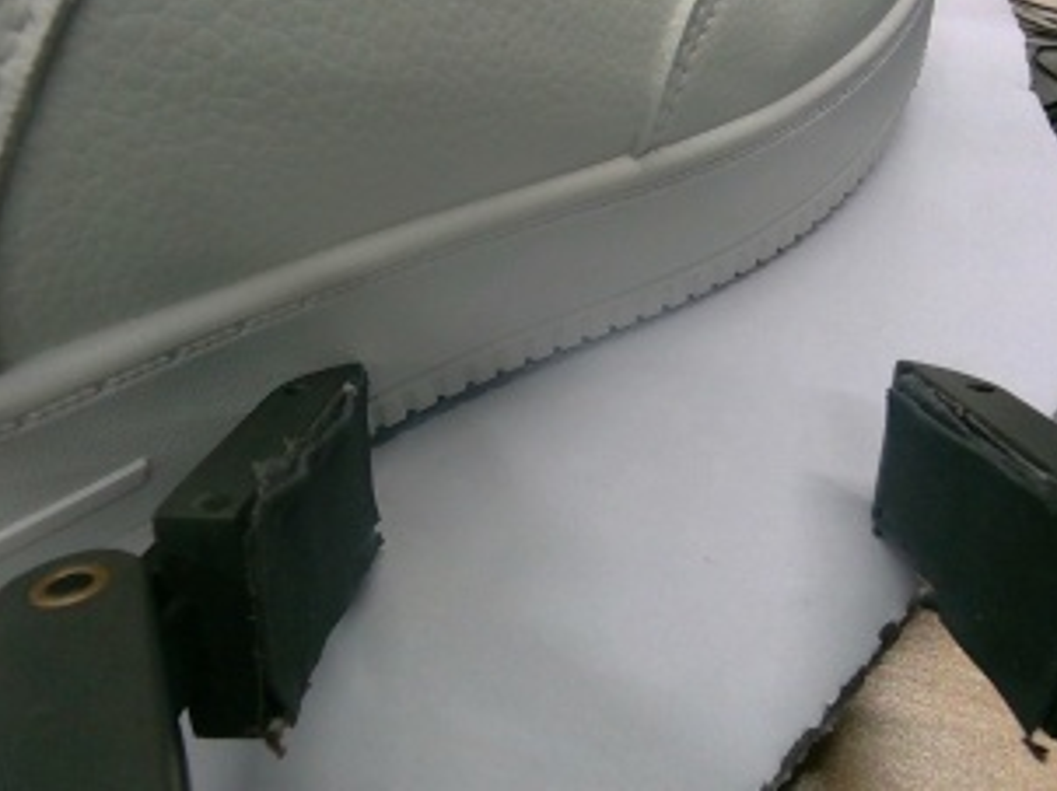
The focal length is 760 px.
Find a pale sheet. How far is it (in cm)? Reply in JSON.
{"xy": [729, 477], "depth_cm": 11.2}
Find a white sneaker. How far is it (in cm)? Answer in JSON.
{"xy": [309, 145], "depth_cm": 8.0}
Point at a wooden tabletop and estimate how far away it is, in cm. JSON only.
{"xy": [943, 726], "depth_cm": 10.0}
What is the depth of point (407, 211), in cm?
9.3
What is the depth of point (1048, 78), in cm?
132.5
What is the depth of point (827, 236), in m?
0.148
